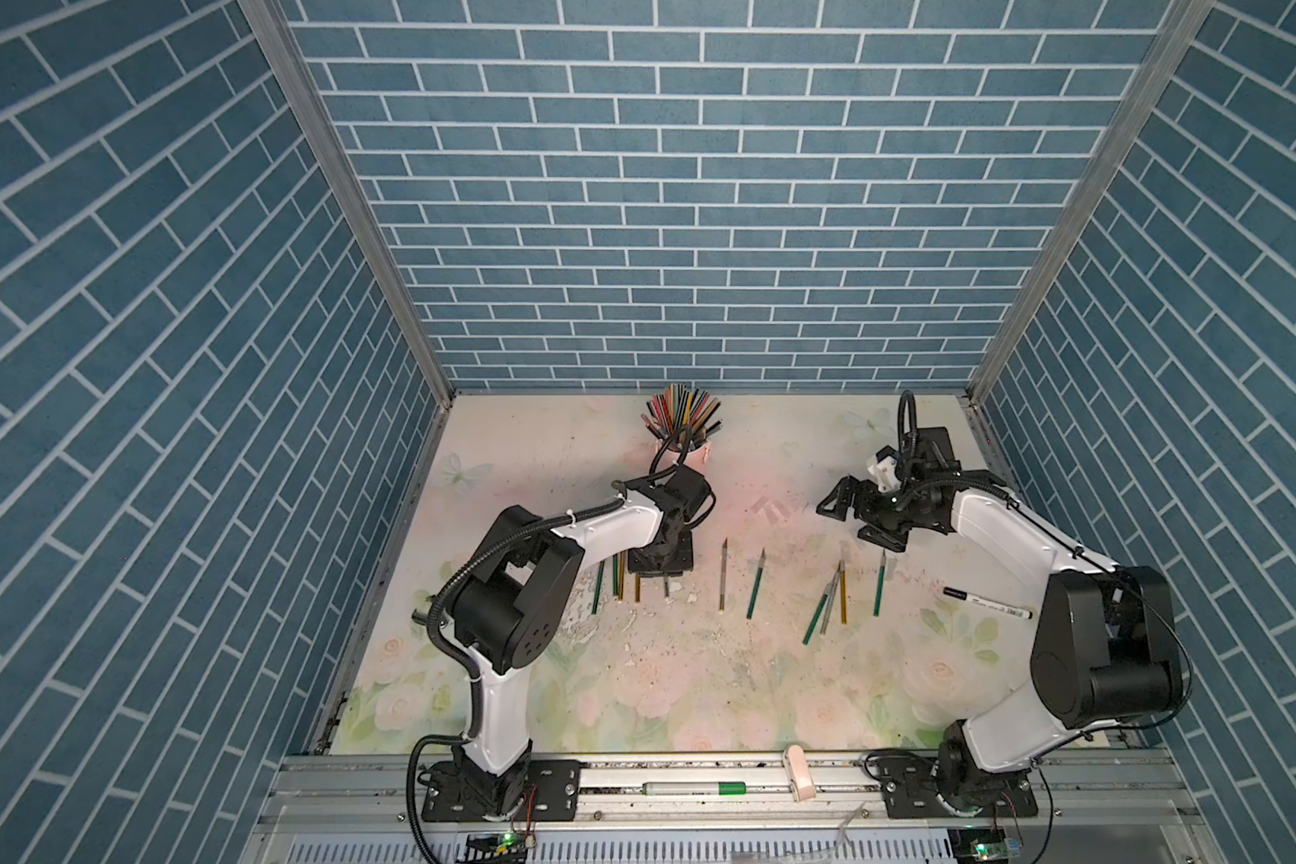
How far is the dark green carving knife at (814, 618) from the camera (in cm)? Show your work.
Edges: (804, 644), (825, 592)
Actual size ~ 9.1 cm
Apparent size = sqrt((825 - 804)**2 + (644 - 592)**2) = 56 px
Focal length ~ 560 px
Depth = focal length * actual size / apparent size = 560 * 9.1 / 56 = 91.0 cm
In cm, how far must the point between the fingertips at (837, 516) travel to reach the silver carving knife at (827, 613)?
16.0
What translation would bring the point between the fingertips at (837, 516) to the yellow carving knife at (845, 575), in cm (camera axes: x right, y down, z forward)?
2.3, 10.6, 3.6
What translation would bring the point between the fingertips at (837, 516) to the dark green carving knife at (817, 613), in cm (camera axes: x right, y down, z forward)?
-3.5, 15.8, -0.6
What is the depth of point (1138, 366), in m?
0.829
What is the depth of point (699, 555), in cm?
97.9
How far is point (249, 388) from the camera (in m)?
0.717
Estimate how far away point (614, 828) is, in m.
0.729
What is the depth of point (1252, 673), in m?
0.662
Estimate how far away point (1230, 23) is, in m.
0.694
